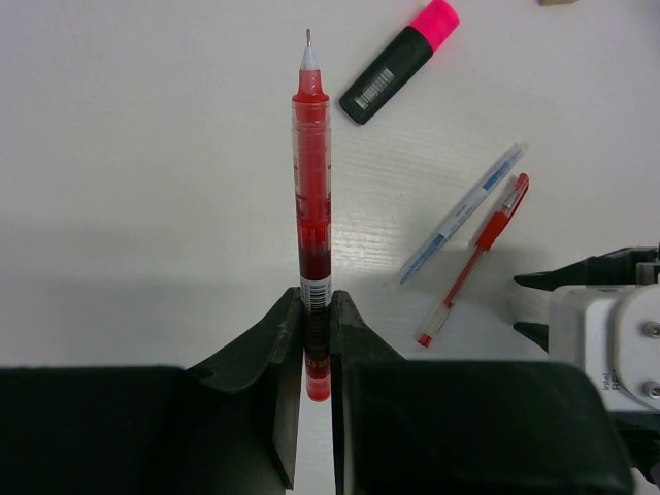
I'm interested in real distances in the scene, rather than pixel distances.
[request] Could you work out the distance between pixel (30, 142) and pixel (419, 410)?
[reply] 28.9 cm.
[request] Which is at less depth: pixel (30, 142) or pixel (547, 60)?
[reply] Pixel (30, 142).
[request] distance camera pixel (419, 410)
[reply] 3.2 cm.
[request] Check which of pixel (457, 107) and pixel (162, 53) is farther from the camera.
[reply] Pixel (457, 107).
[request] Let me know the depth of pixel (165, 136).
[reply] 25.3 cm.
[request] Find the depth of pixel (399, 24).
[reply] 28.9 cm.
